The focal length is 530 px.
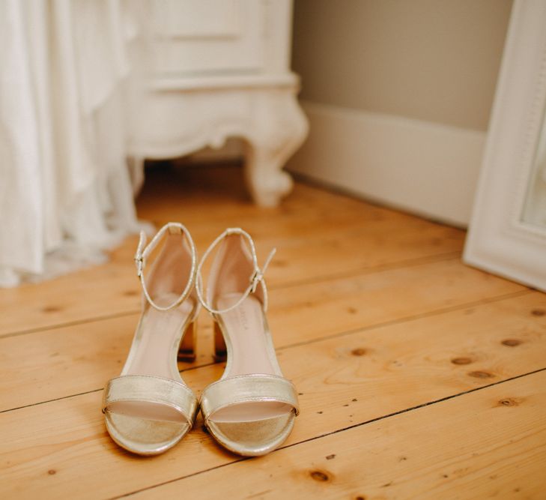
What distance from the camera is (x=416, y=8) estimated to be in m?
1.45

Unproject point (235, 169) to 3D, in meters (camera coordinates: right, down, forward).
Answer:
(-0.14, -0.31, 2.02)

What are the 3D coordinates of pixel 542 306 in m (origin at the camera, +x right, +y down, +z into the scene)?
(0.52, 0.11, 1.01)

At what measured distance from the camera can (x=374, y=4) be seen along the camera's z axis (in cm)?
158

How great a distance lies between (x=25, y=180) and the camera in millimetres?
968

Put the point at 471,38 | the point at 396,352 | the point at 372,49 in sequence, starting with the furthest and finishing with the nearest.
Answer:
the point at 372,49 → the point at 471,38 → the point at 396,352

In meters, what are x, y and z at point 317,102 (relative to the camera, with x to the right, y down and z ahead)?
(0.16, -0.52, 1.86)

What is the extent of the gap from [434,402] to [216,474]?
316mm

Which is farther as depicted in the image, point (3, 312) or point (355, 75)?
point (355, 75)

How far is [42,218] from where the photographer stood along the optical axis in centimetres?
102

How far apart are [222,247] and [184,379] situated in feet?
0.65

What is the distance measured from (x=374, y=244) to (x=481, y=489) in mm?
794

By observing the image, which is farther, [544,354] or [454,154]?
[454,154]

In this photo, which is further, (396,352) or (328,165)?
(328,165)

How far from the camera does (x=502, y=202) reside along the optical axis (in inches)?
44.2

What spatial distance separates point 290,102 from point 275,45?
151 mm

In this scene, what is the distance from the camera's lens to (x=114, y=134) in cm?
121

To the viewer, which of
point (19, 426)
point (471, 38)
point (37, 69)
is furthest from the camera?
point (471, 38)

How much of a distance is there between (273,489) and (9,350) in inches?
18.9

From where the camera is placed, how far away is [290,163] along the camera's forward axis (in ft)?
6.42

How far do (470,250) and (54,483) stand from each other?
964mm

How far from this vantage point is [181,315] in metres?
0.77

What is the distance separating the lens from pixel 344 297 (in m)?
1.03
